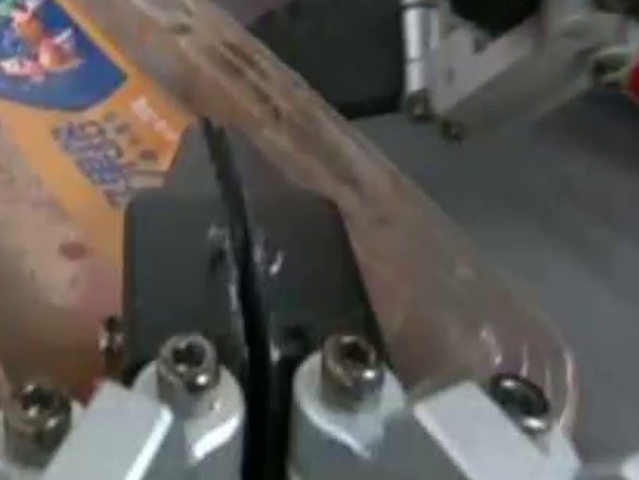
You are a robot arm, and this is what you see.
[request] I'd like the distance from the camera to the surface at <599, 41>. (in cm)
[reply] 12.1
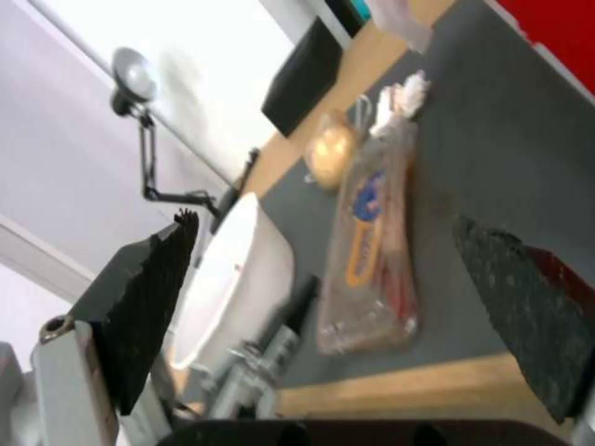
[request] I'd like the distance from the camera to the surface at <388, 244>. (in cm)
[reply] 28.5
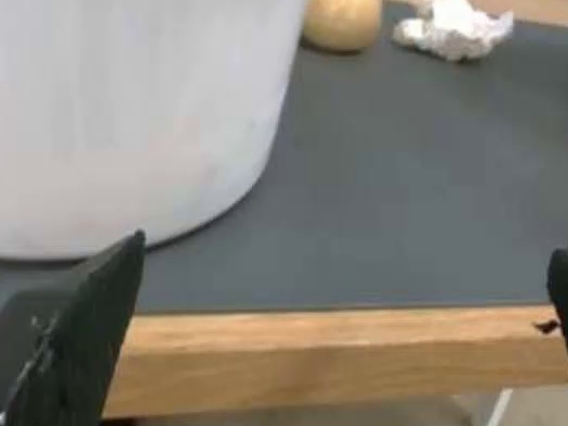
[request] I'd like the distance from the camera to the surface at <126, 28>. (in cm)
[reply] 14.5
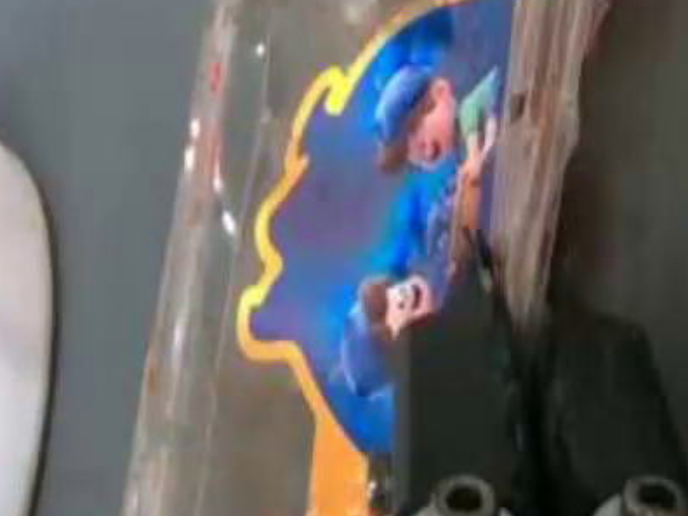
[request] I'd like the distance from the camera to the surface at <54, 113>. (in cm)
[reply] 31.8
